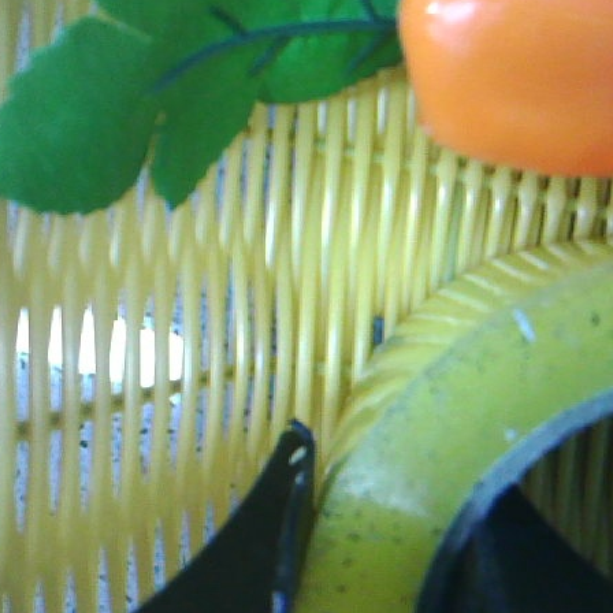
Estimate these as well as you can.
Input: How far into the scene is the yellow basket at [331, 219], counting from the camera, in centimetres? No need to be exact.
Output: 13
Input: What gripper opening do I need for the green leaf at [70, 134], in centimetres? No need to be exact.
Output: 2
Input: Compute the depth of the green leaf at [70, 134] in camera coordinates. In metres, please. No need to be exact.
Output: 0.09
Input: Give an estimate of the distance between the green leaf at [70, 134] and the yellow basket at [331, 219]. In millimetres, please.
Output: 53
